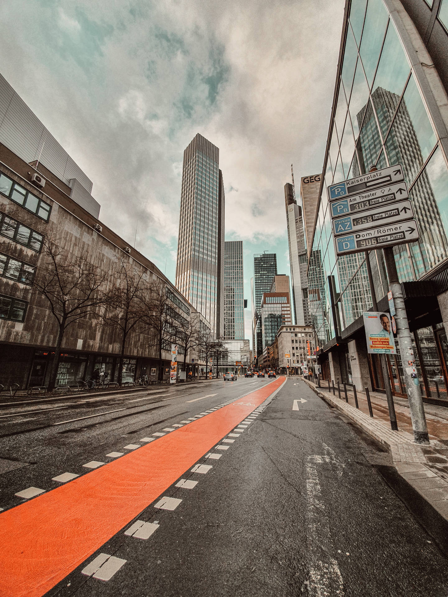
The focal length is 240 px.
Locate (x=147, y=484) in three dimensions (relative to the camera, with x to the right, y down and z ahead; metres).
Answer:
(-1.18, 2.88, 3.70)

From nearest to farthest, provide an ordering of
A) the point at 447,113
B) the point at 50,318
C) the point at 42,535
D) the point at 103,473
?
the point at 42,535 < the point at 103,473 < the point at 447,113 < the point at 50,318

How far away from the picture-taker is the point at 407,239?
6.30 metres

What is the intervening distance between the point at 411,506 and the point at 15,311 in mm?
24179

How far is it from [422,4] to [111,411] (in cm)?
2000

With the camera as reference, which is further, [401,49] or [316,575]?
[401,49]

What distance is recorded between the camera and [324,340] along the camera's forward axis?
29828mm

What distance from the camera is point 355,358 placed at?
19.3 metres

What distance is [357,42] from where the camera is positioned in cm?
1379

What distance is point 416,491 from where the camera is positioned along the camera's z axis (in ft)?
11.8

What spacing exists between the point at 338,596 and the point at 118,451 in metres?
4.63

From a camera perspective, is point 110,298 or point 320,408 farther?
point 110,298

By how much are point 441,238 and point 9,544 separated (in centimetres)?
1171

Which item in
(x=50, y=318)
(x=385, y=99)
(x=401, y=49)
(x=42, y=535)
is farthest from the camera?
(x=50, y=318)

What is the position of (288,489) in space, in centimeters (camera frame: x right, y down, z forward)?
(99, 294, 368)

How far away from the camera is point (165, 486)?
363 centimetres

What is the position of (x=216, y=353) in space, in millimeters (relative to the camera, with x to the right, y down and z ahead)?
(-2038, 14682, 63781)

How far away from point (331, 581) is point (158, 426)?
20.7 ft

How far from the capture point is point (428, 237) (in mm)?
8484

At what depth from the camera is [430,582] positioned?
6.64ft

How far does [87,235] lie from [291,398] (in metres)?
25.4

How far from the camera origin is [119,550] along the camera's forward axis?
91.4 inches
